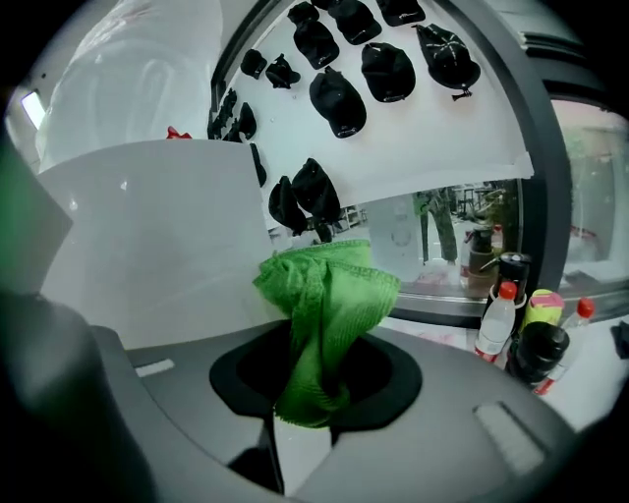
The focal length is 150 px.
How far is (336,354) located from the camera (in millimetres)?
72

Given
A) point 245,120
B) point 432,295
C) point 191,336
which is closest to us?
point 191,336

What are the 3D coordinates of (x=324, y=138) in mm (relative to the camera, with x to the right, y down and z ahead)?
(27, -393, 459)

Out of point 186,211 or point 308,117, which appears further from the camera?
point 308,117

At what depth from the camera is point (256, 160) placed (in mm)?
710

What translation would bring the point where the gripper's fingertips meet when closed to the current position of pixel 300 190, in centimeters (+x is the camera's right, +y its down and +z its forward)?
(-5.3, -25.9, 40.0)

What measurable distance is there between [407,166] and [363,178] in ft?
0.455

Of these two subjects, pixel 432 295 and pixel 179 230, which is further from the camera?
pixel 432 295

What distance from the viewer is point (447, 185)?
290mm

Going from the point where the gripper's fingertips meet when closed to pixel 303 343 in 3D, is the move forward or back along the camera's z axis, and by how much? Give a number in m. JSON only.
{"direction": "back", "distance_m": 0.028}

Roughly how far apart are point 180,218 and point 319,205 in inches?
18.61

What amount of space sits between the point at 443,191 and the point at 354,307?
47.7 centimetres

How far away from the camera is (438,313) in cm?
33.6

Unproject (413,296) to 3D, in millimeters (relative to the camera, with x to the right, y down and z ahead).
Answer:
(335, 169, 451)

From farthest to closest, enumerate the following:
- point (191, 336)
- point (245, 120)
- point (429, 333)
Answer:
point (245, 120) → point (429, 333) → point (191, 336)

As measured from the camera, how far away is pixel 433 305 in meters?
0.375

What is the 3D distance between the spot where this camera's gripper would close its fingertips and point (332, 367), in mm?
42

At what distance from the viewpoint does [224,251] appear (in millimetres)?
83

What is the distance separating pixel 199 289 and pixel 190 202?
5.0 centimetres

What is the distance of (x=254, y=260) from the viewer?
99mm

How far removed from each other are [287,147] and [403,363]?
748mm

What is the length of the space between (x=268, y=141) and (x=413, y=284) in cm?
93.5

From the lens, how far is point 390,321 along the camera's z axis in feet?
1.370

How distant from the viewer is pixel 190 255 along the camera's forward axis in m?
0.068

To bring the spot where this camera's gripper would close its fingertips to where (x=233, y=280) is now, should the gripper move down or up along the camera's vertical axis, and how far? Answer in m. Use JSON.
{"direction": "up", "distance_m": 0.032}

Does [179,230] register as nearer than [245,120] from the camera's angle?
Yes

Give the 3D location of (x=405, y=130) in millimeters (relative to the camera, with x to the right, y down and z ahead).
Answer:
(237, -316, 300)
